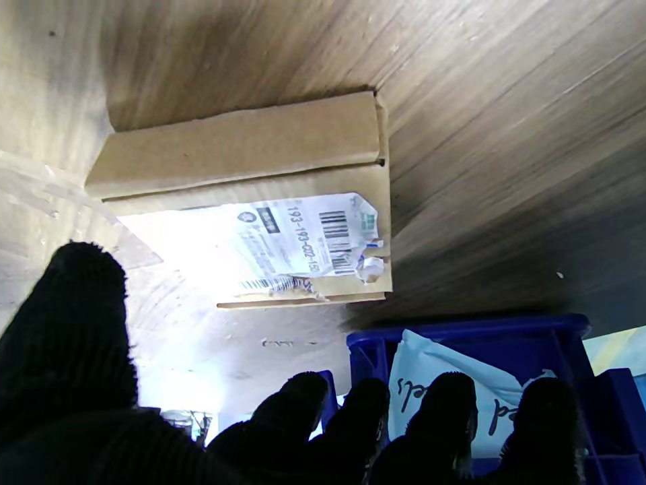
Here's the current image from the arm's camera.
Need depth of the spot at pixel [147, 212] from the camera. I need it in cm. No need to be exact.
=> 13 centimetres.
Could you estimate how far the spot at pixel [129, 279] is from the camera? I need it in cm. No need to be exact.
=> Close to 26 centimetres.
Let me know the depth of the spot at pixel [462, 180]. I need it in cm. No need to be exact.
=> Depth: 17 centimetres.
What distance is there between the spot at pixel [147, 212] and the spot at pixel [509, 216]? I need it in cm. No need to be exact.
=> Roughly 17 centimetres in a straight line.
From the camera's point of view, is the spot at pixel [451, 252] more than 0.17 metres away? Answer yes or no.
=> yes
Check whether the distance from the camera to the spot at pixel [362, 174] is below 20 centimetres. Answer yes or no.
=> yes
